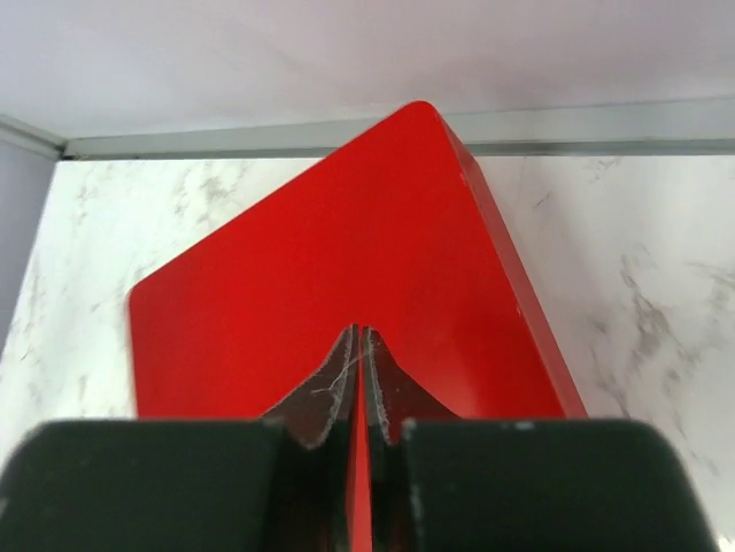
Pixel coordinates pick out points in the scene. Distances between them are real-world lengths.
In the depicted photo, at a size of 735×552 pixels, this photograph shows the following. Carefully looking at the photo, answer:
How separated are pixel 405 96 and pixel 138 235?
0.304 m

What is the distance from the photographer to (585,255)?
0.227 metres

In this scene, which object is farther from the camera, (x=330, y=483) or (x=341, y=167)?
(x=341, y=167)

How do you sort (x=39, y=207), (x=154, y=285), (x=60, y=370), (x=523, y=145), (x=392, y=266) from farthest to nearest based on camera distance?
(x=39, y=207) → (x=60, y=370) → (x=154, y=285) → (x=523, y=145) → (x=392, y=266)

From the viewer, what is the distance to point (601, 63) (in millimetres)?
218

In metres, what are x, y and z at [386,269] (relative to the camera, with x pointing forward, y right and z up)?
(0.205, 0.010, 0.003)

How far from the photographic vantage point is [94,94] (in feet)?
1.318

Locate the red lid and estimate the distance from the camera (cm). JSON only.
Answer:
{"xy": [345, 253], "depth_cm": 22.0}

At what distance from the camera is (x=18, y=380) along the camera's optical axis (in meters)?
0.513

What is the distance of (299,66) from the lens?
278mm

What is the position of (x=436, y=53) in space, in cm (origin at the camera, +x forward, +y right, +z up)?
(23.7, 3.8, 11.8)

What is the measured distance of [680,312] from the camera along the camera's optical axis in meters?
0.202

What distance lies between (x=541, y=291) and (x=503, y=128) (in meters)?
0.110

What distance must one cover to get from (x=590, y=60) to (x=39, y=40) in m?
0.363

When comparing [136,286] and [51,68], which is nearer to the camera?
[136,286]

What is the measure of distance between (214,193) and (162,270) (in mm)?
117

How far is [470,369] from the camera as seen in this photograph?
0.579 ft

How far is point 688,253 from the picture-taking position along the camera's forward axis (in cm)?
20.5
